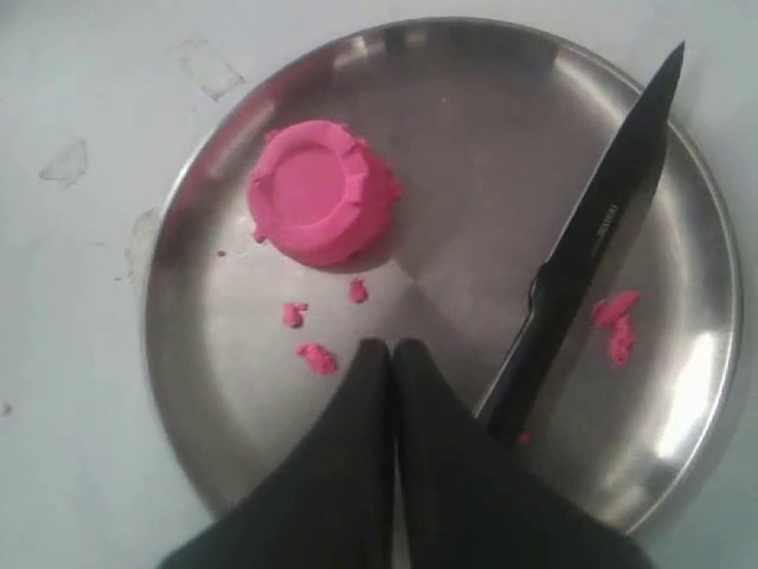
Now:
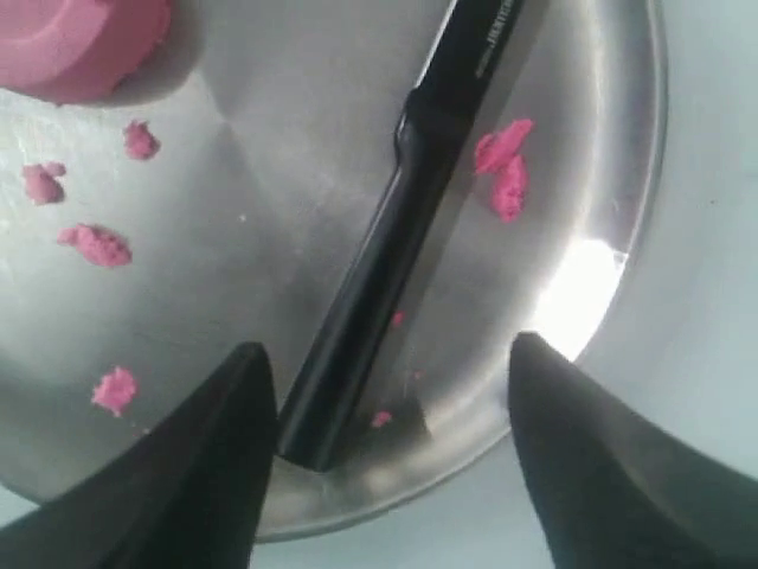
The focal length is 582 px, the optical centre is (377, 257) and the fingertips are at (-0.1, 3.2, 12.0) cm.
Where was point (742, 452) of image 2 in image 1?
out of view
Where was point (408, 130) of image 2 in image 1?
[539, 288]
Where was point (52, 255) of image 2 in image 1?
[289, 362]
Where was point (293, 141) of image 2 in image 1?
[454, 296]
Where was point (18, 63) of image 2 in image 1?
[301, 239]
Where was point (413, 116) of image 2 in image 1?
[543, 280]
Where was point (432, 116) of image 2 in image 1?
[558, 280]
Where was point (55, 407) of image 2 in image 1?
[261, 471]
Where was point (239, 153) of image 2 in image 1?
[421, 302]
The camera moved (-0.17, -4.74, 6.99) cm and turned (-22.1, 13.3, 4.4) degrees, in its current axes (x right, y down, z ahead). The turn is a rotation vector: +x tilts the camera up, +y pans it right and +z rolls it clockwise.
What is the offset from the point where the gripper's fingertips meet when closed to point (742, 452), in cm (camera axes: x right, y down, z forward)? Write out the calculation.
In image 1: out of view, so can't triangulate
Estimated depth ≈ 20.5 cm
Right of the camera ≈ 12.7 cm
Down from the camera ≈ 6.8 cm
From the fingertips = (right, down, depth) - fingertips = (12.7, 6.8, 20.5) - (-0.1, 3.2, 12.0) = (12.8, 3.6, 8.5) cm
Would the fingertips close on that exact spot? no
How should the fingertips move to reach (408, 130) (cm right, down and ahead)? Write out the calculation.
In image 1: (539, 288)
Lens distortion: small
Without the rotation = (539, 288) rotated by (22.1, -13.3, -4.4) degrees = (397, 51)
Shift in y = 51 - 130 = -79 px
Pixels from centre = 51 - 257 = -206 px
Depth = (focal length · move down - pixels from centre · move ahead) / shift = (582 · (-4.74) - (-206) · 6.99) / (-79) = (-2758.68 - (-1439.94)) / (-79) = -1318.74 / (-79) = 16.7 cm
Right of the camera = (x - centre x) · depth / focal length = (408 - 377) · 16.7 / 582 = 0.9 cm
Down from the camera = (y - centre y) · depth / focal length = (130 - 257) · 16.7 / 582 = -3.6 cm
From the fingertips = (right, down, depth) - fingertips = (0.9, -3.6, 16.7) - (-0.1, 3.2, 12.0) = (1.0, -6.8, 4.7) cm
Would the fingertips close on that exact spot? no
